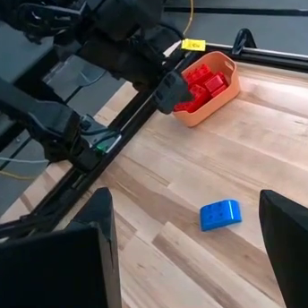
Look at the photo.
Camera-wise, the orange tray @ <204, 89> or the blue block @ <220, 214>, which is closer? The blue block
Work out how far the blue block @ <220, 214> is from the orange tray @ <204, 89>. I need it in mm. About 251 mm
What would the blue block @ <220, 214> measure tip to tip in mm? About 61 mm
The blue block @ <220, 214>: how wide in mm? About 38 mm
